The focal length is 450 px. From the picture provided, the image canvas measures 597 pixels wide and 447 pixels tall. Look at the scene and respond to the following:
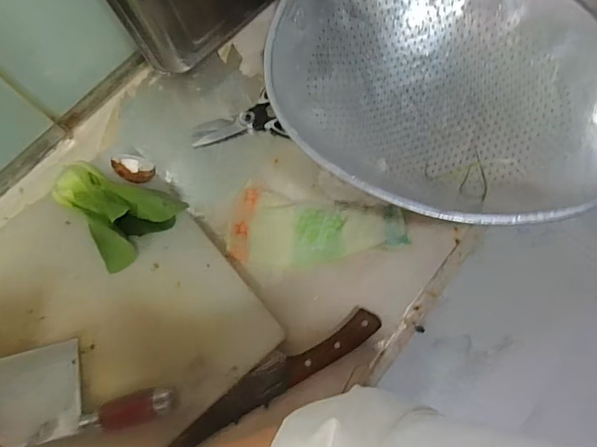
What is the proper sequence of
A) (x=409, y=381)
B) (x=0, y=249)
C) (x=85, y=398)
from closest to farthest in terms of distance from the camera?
(x=85, y=398)
(x=0, y=249)
(x=409, y=381)

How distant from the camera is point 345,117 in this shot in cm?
53.2

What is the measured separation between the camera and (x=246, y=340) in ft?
1.701

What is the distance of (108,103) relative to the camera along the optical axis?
66.1 cm

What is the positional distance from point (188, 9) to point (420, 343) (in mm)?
1011

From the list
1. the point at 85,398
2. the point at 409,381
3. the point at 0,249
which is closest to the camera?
the point at 85,398

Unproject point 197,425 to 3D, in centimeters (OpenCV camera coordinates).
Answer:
(-10.9, 22.2, 52.3)

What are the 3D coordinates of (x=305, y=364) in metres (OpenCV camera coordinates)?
(0.009, 0.160, 0.527)

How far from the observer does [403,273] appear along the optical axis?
56.4 cm

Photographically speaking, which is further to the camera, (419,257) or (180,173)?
(180,173)

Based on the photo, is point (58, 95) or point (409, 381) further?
point (409, 381)

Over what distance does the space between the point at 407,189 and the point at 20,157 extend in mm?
507

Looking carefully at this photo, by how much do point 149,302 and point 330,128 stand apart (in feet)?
0.963

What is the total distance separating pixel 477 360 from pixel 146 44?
116.5 centimetres

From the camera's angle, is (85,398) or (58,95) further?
(58,95)

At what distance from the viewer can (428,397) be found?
1.199 meters

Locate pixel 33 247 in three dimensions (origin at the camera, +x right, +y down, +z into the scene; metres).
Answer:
(-0.324, 0.028, 0.581)

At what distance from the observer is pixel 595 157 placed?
467 millimetres

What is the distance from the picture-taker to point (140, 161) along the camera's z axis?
0.576 m

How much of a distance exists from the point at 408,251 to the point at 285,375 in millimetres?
210

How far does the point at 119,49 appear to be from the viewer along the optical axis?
62.9 cm

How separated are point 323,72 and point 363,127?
8.2 centimetres

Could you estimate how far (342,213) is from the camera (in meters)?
0.575
